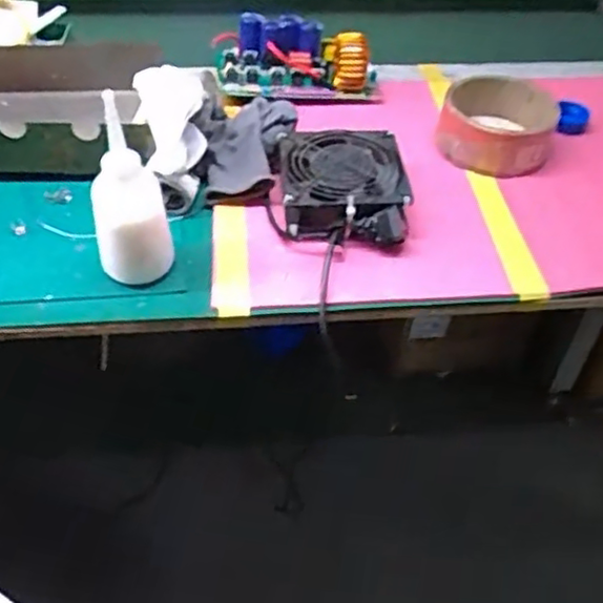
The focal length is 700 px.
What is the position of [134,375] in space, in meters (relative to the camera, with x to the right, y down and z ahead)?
(-0.344, 0.153, 1.449)

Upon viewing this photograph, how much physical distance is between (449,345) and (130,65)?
95.6 cm

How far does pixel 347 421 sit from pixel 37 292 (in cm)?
102.4

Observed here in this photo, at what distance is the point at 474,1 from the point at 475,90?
44.3cm

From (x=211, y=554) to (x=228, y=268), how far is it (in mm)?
582

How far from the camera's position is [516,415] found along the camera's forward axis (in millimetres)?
1525

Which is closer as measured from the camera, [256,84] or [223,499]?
[256,84]

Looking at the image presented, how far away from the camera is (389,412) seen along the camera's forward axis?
1554 millimetres

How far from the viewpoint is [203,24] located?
1.027 metres

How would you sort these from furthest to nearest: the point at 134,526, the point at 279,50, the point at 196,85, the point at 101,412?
the point at 101,412, the point at 134,526, the point at 279,50, the point at 196,85

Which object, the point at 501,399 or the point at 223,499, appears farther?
the point at 501,399

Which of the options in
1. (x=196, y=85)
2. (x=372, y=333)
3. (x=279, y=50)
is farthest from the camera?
(x=372, y=333)

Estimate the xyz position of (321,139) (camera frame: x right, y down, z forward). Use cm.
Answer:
(2.1, -16.4, 70.5)

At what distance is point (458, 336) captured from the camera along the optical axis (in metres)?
1.488

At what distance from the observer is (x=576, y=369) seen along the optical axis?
1477mm

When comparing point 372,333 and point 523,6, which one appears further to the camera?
point 372,333

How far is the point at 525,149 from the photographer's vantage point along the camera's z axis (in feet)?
2.392

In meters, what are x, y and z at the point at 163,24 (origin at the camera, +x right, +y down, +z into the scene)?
(-0.207, -0.414, 1.044)

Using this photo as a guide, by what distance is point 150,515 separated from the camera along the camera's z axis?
1.031 meters

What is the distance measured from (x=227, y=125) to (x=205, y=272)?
18.2 centimetres

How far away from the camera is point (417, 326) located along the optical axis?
1.470m

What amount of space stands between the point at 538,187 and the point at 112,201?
0.469 m

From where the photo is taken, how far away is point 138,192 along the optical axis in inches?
22.94
